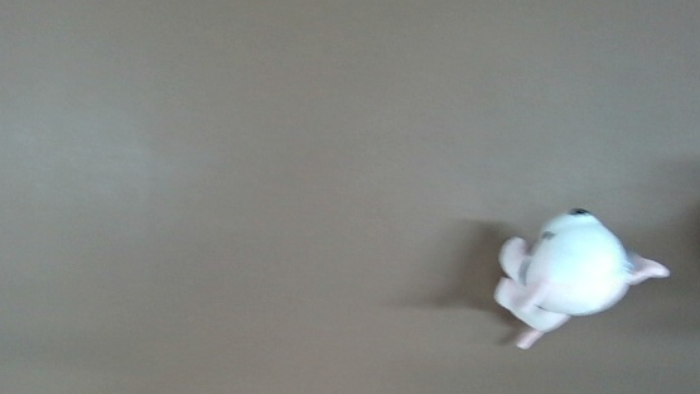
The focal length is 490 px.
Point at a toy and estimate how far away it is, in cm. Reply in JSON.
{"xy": [577, 270], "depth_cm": 50.0}
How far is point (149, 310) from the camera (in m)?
0.654
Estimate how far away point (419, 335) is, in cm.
66.8
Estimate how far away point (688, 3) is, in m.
0.631
